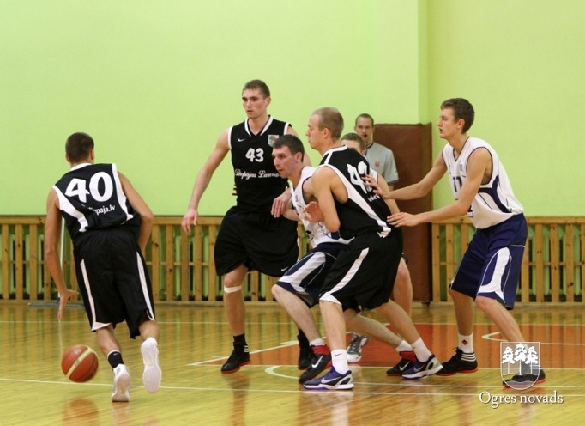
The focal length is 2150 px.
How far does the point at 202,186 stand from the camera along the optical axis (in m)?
16.0

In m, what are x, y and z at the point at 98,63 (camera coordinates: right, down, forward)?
(-2.38, -1.83, 26.33)

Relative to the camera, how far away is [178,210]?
26078mm

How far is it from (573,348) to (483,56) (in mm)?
7648

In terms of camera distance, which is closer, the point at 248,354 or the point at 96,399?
the point at 96,399

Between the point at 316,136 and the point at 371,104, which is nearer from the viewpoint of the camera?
the point at 316,136

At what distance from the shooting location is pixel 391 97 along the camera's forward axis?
24.2m

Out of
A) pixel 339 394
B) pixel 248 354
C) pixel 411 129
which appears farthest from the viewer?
pixel 411 129

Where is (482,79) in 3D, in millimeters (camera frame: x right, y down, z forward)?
(2153, -1511, 24312)

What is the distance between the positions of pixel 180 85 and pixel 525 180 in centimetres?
450

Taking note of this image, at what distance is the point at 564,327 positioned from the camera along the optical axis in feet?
66.2

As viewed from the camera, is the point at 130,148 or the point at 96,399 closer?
the point at 96,399

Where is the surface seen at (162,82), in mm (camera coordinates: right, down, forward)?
(-1575, -1586, 26016)

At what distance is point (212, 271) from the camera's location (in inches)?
996

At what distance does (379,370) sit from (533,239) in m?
9.07

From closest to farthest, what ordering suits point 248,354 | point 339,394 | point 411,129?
1. point 339,394
2. point 248,354
3. point 411,129

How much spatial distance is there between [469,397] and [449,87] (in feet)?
39.4

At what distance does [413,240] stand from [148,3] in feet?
15.0

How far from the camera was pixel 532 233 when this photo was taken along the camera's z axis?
2402 cm

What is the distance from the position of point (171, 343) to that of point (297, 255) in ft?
10.8

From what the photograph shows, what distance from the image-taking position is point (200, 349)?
17.8 metres

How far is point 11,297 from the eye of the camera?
87.8 ft

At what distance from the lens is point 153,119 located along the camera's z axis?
2611 cm
